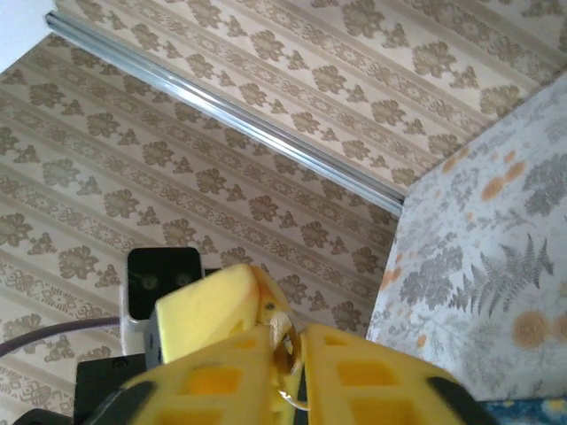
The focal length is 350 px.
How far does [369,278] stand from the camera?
814 mm

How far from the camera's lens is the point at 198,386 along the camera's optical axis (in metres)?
0.072

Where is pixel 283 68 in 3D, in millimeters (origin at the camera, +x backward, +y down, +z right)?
(-705, -294, -4)

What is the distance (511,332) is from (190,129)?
29.09 inches

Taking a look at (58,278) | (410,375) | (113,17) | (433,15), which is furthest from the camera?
(113,17)

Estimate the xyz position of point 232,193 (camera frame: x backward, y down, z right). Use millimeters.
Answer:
(-802, -43, -124)

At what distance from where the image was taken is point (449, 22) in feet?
1.675

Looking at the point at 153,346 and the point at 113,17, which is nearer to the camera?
the point at 153,346

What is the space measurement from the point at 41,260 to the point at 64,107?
0.351 m

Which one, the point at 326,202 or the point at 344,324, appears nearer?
the point at 344,324

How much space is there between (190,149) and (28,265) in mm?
397

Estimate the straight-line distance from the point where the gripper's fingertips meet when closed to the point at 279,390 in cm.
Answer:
3.0

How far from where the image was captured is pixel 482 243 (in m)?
0.482

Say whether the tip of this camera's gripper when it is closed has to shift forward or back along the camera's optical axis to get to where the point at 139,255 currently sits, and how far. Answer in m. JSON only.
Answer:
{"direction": "forward", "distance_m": 0.096}

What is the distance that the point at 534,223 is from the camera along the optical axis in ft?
1.344

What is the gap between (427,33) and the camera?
1.756 feet

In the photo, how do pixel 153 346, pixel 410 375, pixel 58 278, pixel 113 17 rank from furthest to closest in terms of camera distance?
1. pixel 113 17
2. pixel 58 278
3. pixel 153 346
4. pixel 410 375

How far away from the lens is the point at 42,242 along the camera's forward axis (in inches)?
25.91

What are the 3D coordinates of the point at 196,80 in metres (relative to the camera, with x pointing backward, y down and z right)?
(-0.833, -0.319, -0.217)

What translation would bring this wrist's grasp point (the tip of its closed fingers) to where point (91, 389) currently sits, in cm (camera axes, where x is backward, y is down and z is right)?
(-4.6, 3.7, -8.1)

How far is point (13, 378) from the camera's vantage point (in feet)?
1.883

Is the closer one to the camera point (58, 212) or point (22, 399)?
point (22, 399)

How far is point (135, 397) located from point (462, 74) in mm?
654

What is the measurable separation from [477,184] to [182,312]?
0.575 m

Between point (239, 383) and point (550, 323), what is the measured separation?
38.3cm

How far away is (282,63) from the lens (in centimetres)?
69.5

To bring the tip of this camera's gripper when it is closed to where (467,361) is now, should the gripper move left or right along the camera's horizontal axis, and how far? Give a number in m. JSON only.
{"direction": "right", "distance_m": 0.213}
